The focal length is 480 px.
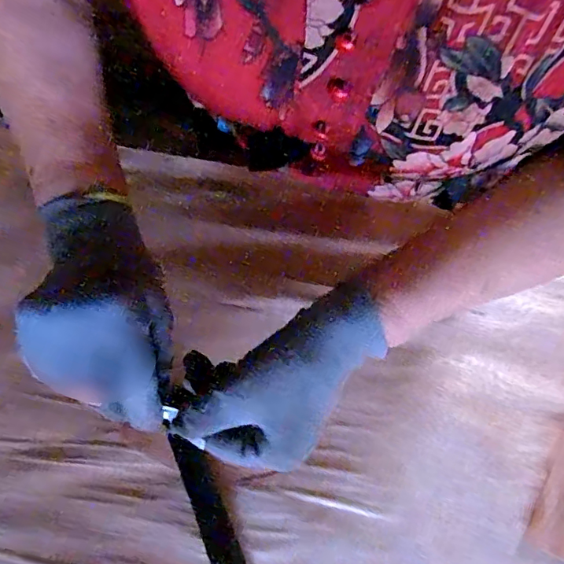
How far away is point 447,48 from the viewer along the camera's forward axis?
0.699 feet

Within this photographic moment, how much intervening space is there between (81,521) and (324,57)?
35.6 cm

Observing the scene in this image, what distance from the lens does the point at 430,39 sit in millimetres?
213

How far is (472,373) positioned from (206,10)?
13.03 inches

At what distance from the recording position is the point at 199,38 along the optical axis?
0.26m

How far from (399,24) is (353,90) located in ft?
0.12

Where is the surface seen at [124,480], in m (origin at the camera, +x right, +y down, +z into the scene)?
(-0.123, 0.156, 0.356)

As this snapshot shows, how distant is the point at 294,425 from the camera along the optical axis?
248 millimetres

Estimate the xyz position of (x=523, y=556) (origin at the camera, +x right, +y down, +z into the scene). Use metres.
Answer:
(0.184, 0.211, 0.356)

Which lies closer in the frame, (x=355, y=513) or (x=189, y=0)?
(x=189, y=0)

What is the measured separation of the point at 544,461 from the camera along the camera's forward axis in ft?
1.25

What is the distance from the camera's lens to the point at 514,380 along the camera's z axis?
1.332 ft

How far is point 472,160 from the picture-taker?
27.1 cm

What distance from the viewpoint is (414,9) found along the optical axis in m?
0.21

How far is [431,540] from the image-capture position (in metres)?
0.36

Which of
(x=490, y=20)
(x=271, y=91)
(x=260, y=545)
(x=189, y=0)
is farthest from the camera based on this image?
(x=260, y=545)

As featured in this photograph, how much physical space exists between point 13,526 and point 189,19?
1.194ft

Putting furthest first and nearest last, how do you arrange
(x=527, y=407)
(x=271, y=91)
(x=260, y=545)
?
1. (x=527, y=407)
2. (x=260, y=545)
3. (x=271, y=91)

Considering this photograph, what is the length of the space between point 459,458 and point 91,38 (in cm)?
40.9

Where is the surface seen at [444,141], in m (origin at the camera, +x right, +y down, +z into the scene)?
(0.082, -0.070, 0.255)

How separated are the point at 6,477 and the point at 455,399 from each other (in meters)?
0.37

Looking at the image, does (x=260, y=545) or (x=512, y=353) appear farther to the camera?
(x=512, y=353)

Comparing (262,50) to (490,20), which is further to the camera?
(262,50)
